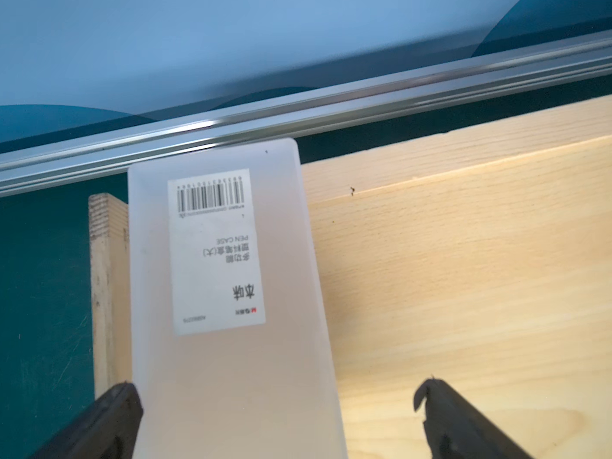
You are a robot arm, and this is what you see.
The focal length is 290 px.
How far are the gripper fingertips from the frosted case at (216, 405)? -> Roughly 0.9 in
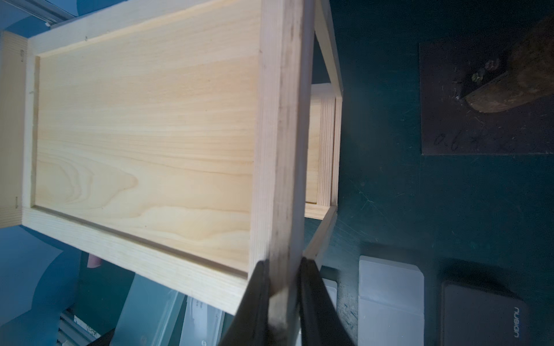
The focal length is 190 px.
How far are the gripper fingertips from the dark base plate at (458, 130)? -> Roughly 11.2 in
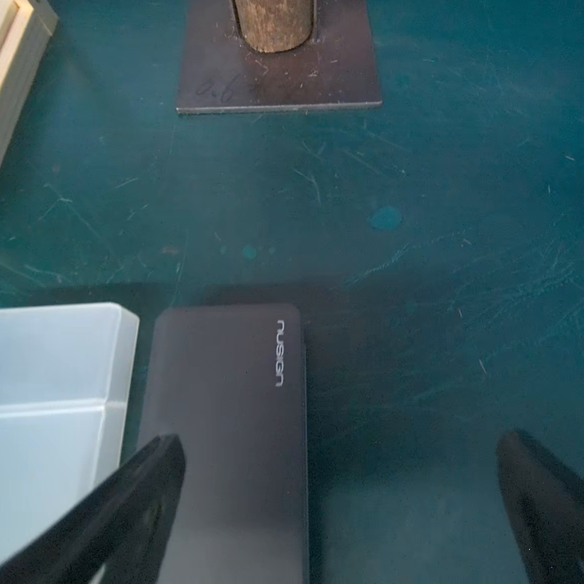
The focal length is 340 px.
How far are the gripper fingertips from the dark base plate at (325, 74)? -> Roughly 9.8 in
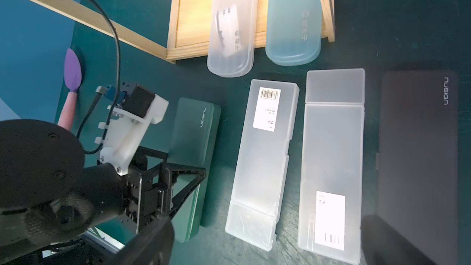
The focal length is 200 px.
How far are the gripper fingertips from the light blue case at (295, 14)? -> Roughly 10.2 in
